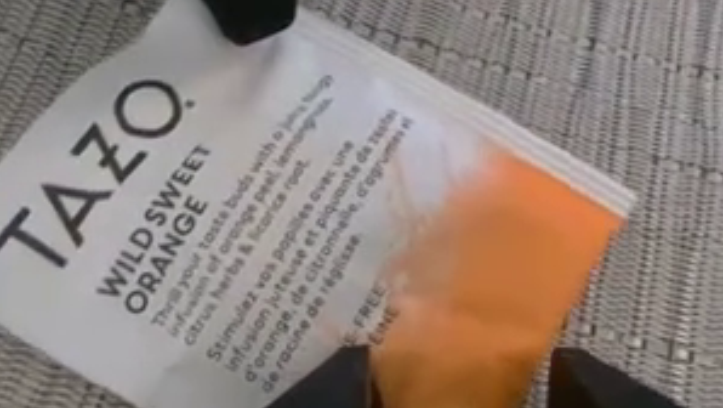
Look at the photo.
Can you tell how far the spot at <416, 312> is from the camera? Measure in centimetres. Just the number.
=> 11
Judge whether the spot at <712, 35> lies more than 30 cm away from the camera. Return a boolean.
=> False
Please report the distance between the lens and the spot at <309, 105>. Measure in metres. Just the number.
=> 0.12
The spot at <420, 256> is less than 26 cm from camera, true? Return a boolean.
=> True
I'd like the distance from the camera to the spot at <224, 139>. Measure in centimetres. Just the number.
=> 12
